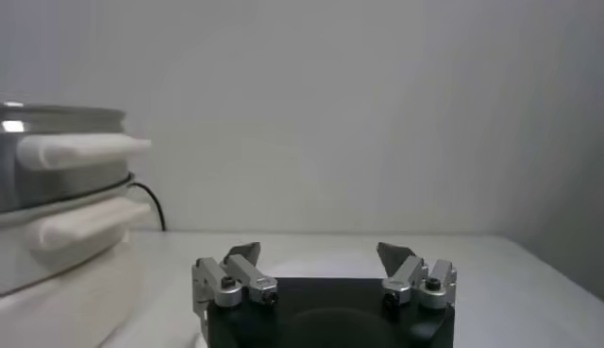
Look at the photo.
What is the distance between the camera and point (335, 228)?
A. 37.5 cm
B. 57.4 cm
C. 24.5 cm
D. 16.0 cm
B.
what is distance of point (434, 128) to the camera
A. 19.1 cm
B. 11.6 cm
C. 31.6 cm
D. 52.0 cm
D.
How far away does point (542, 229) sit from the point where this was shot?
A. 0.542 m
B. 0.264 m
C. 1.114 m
A.
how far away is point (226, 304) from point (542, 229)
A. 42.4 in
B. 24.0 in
B.
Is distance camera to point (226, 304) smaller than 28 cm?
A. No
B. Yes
B.
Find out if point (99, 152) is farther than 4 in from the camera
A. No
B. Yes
B.
